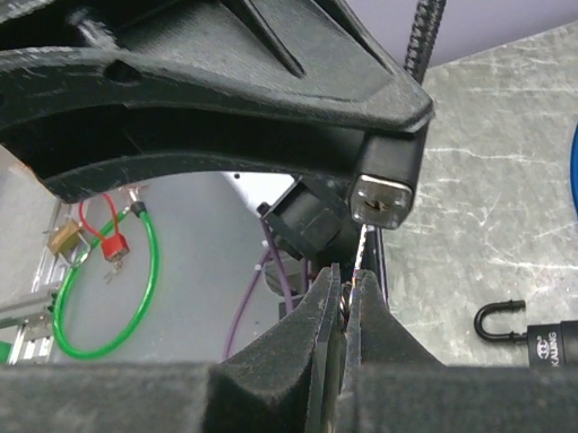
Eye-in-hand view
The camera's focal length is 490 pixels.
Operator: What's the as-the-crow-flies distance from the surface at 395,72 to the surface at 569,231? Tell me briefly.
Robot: My estimate is 43.1 cm.
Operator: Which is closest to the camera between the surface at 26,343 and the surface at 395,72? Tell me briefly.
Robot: Should be the surface at 395,72.
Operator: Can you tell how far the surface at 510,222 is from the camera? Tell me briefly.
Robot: About 50.9 cm.
